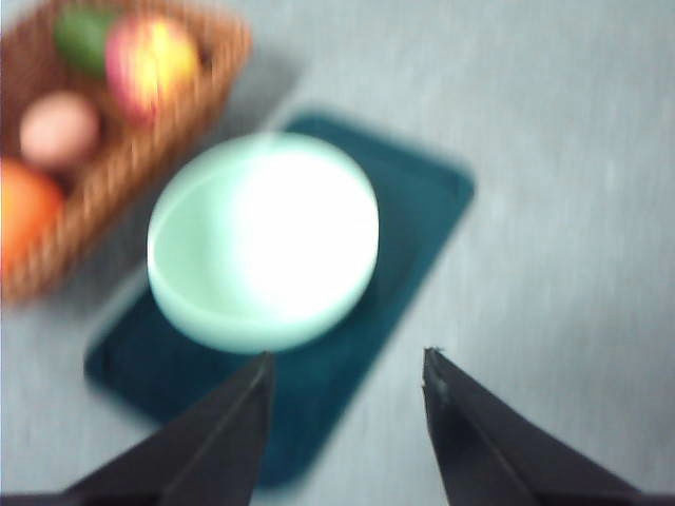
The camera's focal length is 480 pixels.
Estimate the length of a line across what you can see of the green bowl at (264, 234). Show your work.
True size ≈ 12.9 cm
Edges: (148, 243), (377, 243)
Size in the image = 377 − 148 = 229 px
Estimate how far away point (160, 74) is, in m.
0.33
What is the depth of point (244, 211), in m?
0.31
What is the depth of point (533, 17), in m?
0.44
